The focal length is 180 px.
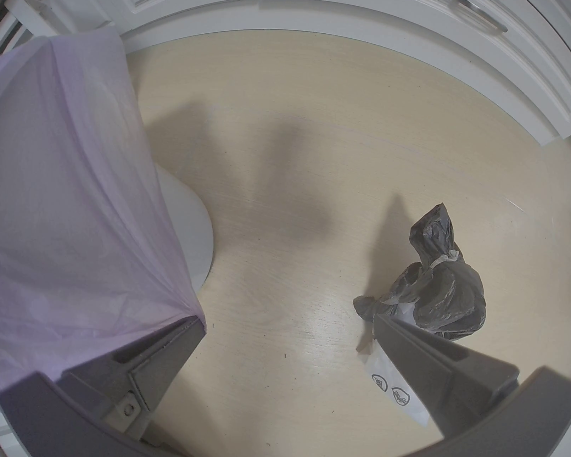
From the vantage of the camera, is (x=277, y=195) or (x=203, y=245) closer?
(x=203, y=245)

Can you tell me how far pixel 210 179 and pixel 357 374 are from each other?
33.2cm

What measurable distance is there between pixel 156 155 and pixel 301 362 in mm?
385

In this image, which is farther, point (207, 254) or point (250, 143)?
point (250, 143)

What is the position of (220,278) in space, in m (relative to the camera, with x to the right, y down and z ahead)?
(-0.083, 0.064, 0.225)

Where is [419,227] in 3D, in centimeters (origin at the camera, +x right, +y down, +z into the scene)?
(12.5, -0.1, 14.8)

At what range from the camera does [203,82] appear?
0.28 meters

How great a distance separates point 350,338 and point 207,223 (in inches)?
9.00

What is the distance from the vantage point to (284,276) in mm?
219

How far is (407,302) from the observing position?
0.15 metres

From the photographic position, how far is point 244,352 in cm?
20.8

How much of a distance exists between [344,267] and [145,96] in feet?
1.70

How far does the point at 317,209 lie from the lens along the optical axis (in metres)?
0.23

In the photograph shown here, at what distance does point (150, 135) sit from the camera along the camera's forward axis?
0.27 m

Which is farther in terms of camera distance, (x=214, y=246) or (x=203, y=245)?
(x=214, y=246)

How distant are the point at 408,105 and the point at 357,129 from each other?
119 millimetres

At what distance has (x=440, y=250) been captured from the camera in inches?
5.04

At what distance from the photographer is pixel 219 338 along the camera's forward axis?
21.3 cm

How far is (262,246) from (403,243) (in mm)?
179

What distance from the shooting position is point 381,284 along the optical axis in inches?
8.10

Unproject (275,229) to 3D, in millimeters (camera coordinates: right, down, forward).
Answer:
(-12, 2, 227)
